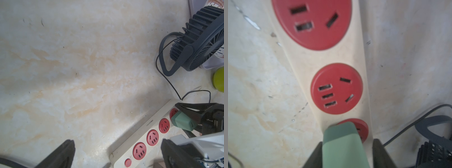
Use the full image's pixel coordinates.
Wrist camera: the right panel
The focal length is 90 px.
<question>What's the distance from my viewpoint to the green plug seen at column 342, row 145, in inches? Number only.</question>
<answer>2.5</answer>
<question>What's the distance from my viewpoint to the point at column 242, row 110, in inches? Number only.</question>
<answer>3.7</answer>
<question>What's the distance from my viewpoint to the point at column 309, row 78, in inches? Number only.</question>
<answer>2.4</answer>
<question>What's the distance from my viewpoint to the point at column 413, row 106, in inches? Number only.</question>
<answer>4.8</answer>
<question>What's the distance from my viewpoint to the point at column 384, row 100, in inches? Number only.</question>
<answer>4.4</answer>
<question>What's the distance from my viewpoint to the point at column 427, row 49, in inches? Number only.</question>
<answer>3.7</answer>
